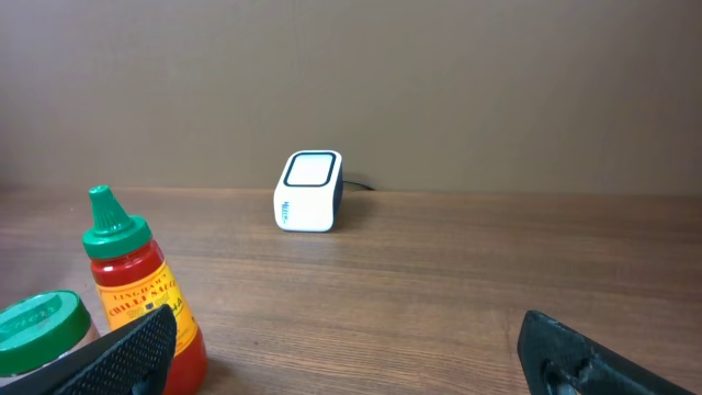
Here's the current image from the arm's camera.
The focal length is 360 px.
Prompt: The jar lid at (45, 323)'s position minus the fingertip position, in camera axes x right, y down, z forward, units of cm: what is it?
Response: (-22.5, 6.0, 16.8)

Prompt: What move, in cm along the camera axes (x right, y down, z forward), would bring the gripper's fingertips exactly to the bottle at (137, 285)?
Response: (-14.4, 2.6, 14.7)

